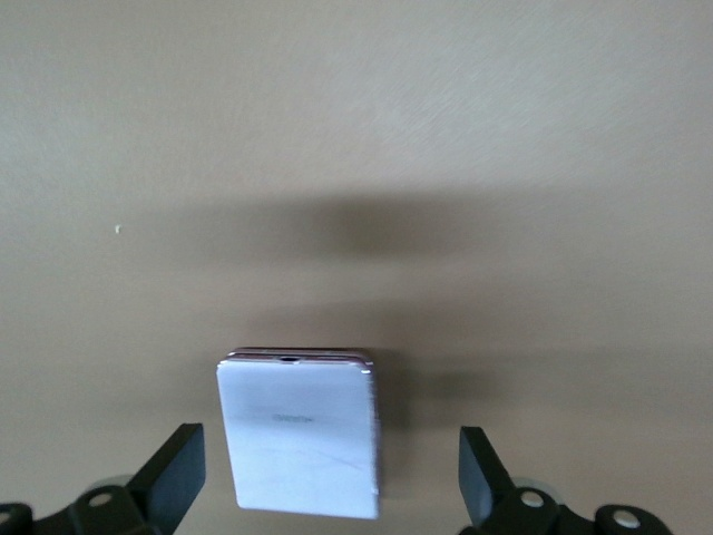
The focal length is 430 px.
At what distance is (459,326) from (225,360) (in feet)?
0.357

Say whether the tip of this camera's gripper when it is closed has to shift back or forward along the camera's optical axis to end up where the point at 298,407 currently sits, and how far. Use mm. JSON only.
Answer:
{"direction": "forward", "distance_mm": 33}

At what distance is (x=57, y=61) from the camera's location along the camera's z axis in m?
0.185

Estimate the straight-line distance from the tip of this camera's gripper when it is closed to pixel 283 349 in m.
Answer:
0.057

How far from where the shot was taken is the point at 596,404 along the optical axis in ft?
0.642

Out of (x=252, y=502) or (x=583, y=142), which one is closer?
(x=583, y=142)

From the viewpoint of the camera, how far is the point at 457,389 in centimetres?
20.3

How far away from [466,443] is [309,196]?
0.115 metres

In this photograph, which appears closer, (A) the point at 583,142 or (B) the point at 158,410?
(A) the point at 583,142

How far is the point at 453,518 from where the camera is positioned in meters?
0.222

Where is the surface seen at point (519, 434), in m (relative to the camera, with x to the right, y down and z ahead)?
(0.076, 0.077, 0.204)

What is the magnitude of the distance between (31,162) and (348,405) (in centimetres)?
18.4

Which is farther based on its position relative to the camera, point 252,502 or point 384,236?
point 252,502

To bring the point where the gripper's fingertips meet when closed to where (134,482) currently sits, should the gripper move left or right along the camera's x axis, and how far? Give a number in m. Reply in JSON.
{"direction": "left", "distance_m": 0.050}

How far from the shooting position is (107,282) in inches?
8.27

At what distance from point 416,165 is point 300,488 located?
16.4 centimetres

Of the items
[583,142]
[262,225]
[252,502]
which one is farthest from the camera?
[252,502]

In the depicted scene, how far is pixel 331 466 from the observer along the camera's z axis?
0.205 meters

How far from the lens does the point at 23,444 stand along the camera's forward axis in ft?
0.796

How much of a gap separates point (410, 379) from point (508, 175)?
0.102 meters

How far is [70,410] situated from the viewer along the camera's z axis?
233mm

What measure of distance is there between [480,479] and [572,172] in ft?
0.403

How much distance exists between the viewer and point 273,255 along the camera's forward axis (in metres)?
0.197

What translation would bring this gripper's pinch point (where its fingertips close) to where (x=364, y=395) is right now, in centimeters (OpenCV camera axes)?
(1.2, -0.8, 2.7)

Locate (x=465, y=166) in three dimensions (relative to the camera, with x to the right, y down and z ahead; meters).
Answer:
(0.043, -0.043, 0.177)

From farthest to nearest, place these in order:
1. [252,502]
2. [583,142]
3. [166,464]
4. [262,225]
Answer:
[252,502]
[262,225]
[583,142]
[166,464]

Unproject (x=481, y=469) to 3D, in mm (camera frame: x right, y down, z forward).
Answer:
(34, 55, 120)
